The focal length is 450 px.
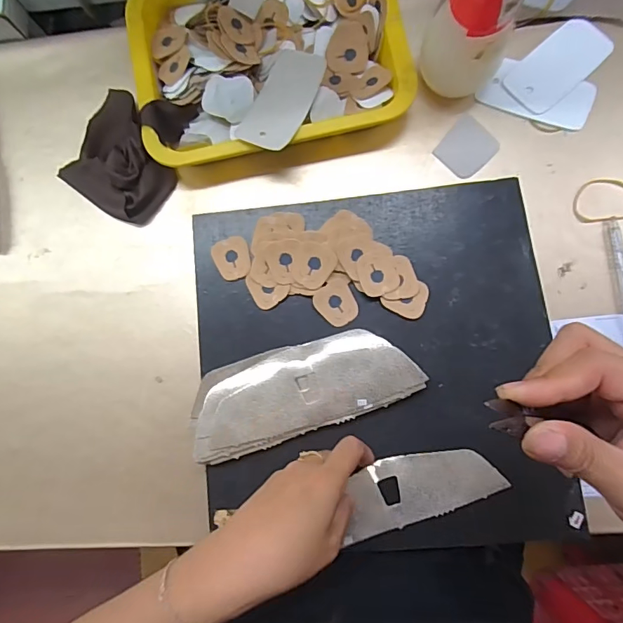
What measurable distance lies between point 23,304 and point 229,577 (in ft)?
1.11

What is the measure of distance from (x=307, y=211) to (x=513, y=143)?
8.10 inches

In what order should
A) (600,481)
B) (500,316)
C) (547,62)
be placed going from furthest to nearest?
(547,62), (500,316), (600,481)

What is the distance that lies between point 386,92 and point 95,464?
444 millimetres

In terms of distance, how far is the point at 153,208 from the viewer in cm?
43.8

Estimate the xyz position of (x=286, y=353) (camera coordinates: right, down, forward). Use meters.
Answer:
(-0.022, 0.036, 0.383)

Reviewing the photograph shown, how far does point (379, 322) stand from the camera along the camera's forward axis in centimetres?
39.8

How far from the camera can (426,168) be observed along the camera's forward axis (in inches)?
17.11

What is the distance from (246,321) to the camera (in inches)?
15.94

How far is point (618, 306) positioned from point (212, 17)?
451 mm

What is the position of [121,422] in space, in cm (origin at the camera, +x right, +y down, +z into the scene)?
(-18.1, 10.6, 41.9)

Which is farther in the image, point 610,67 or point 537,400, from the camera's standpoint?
point 610,67

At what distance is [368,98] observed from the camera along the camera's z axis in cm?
42.0

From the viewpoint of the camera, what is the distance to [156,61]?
42.3cm

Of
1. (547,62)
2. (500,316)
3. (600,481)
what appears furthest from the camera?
(547,62)

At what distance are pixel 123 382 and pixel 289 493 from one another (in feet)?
0.70

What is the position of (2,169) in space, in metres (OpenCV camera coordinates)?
(-0.327, -0.150, 0.448)

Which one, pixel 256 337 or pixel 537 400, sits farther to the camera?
pixel 256 337

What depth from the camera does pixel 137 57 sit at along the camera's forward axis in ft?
1.35

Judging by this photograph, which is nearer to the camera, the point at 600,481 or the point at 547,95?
the point at 600,481

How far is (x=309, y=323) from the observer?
39.9cm

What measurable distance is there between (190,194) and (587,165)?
0.38m

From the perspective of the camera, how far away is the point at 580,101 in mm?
431
